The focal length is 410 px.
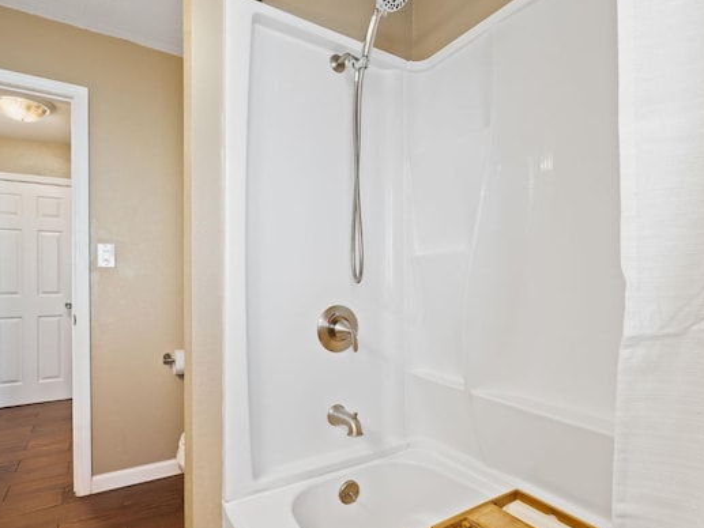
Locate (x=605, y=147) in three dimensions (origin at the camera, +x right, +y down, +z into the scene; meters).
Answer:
(0.62, -0.28, 1.01)

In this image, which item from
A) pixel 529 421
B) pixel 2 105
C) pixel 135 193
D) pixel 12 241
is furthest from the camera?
pixel 12 241

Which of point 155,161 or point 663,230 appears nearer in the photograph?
point 663,230

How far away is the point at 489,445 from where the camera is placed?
1248 mm

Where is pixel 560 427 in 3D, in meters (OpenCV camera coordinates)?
(0.54, 0.43, 1.06)

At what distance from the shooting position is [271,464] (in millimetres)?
1223

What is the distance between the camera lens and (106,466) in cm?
221

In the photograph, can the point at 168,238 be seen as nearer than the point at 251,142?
No

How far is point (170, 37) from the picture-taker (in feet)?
7.56

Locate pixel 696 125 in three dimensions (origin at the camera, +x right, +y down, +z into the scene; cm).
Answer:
(36, -14, 43)

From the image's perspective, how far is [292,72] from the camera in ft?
4.36

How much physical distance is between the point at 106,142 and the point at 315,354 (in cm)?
179

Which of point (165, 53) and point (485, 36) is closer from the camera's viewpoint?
point (485, 36)

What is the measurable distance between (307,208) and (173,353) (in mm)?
1548

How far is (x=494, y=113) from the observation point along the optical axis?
1.25 meters

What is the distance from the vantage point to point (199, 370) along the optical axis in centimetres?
118

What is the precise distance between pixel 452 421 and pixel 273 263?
803mm

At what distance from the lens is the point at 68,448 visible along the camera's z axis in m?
2.76

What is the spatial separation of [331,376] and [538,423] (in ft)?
2.10

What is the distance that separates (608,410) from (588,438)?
8 centimetres

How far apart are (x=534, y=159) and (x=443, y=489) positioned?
1.05 m

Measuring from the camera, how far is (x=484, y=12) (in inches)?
54.5

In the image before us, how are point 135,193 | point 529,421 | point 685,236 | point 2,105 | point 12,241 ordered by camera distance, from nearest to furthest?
point 685,236, point 529,421, point 135,193, point 2,105, point 12,241
